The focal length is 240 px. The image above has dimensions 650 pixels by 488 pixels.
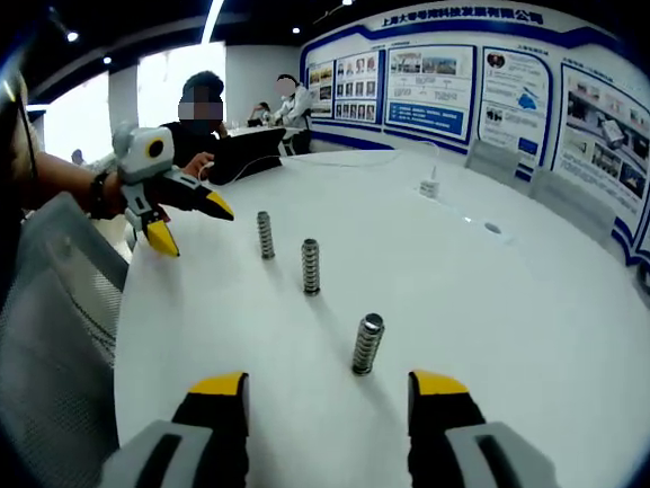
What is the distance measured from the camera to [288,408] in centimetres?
13.3

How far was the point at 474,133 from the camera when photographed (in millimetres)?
1681

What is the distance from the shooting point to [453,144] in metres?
1.927

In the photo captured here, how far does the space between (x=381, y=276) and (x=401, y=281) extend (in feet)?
0.077

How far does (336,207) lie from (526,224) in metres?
0.472

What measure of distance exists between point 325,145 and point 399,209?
382.8cm

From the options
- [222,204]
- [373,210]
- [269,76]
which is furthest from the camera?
[269,76]

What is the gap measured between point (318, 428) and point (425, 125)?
104.79 inches

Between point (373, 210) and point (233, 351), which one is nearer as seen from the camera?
point (233, 351)

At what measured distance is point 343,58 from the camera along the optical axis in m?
2.760

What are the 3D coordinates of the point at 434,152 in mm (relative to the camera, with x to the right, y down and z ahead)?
(1124, -971, 2164)

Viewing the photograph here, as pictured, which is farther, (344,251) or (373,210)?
(373,210)

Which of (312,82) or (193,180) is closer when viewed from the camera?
(193,180)

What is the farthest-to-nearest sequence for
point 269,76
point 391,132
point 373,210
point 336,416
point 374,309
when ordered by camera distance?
1. point 269,76
2. point 391,132
3. point 373,210
4. point 374,309
5. point 336,416

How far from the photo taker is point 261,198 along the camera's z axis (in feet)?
1.506

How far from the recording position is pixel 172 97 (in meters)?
2.585

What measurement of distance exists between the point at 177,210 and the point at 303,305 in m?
0.384

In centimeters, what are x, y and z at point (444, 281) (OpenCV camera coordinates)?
(13.9, 4.1, 25.0)

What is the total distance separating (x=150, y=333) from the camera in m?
0.176

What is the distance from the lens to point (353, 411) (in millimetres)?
131

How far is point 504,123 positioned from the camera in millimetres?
1379

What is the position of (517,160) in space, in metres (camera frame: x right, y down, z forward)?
(1.429, -0.665, 1.265)

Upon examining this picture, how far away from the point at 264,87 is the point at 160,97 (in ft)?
6.212
